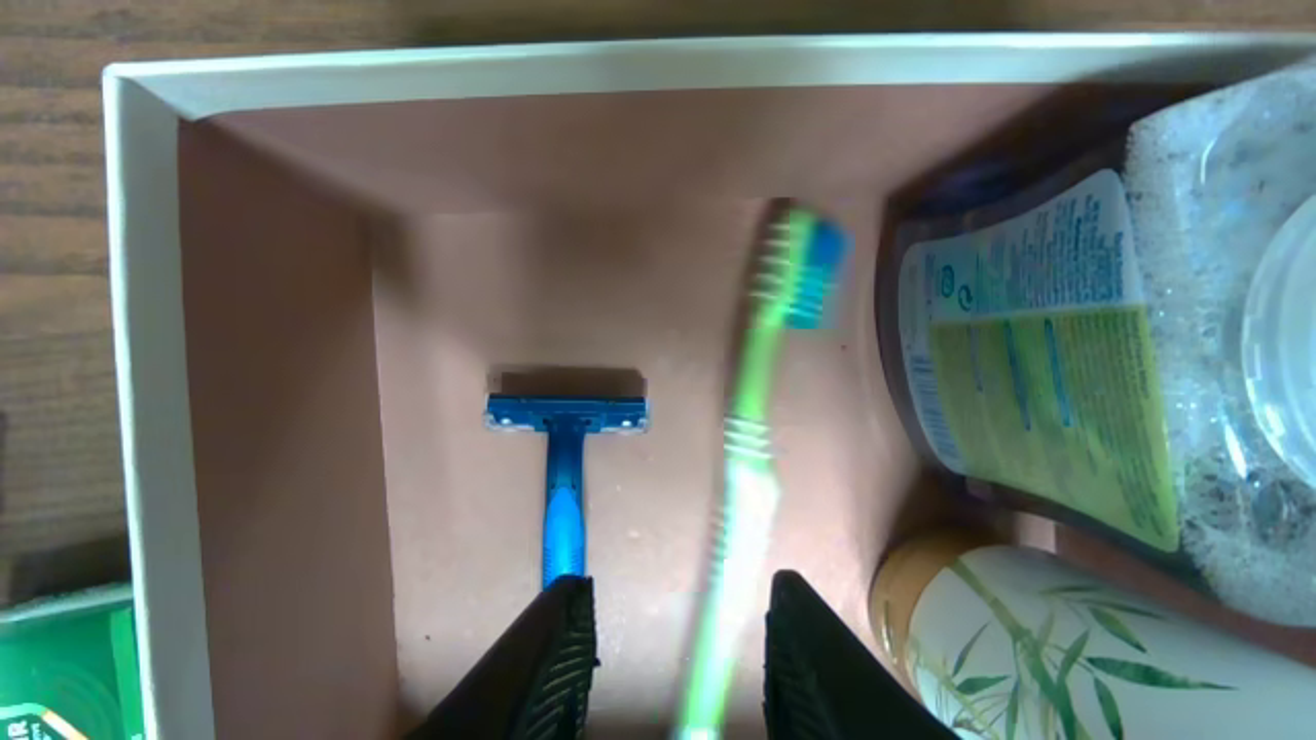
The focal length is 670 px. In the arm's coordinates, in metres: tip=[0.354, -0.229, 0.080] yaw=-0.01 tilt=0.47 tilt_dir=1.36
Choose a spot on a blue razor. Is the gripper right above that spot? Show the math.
Blue razor: pixel (568, 418)
Going straight down, the gripper lands at: (626, 495)
Offset right in the image ≈ -0.015 m
Offset up in the image ≈ 0.022 m
Image right, in the arm's axes = (cos(yaw), sin(yaw)) = (cos(-0.01), sin(-0.01)) = (1.000, -0.010)
Image up, in the arm's axes = (-sin(yaw), cos(yaw)) = (0.010, 1.000)
Move = offset right × image right + offset up × image up = -0.015 × (1.000, -0.010) + 0.022 × (0.010, 1.000) = (-0.015, 0.022) m
Target = tip + move = (0.354, -0.229) + (-0.015, 0.022) = (0.339, -0.207) m
Length of the move = √((-0.015)² + 0.022²) = 0.027 m
Lined up (within 0.02 m)? 0.027 ≥ 0.02, so no
